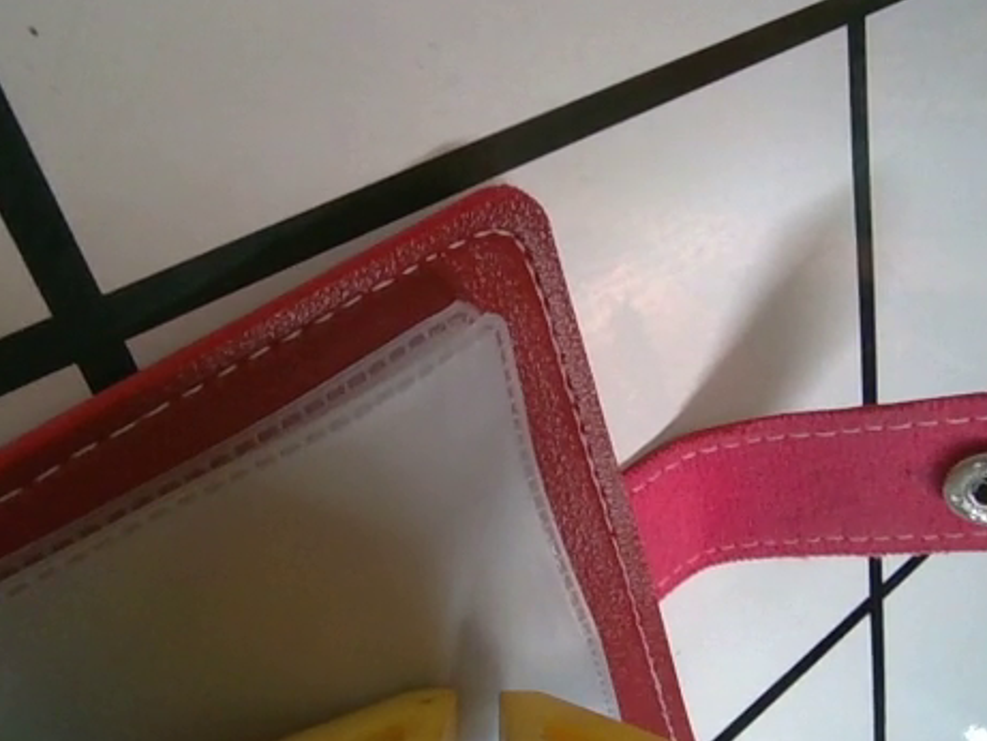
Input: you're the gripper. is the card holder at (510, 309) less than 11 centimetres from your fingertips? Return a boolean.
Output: True
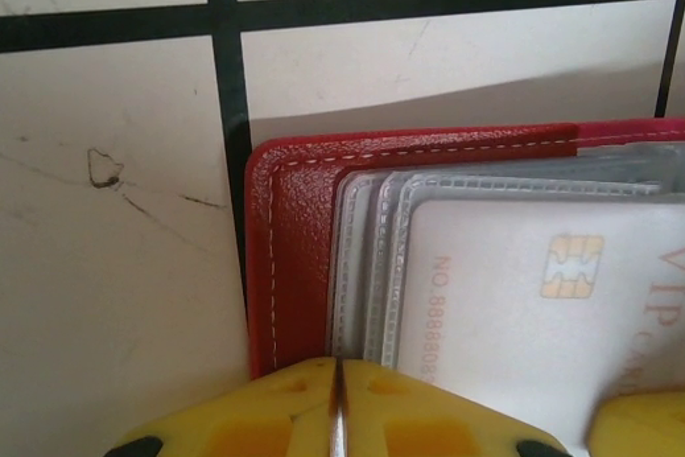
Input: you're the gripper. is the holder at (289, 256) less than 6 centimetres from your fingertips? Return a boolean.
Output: True
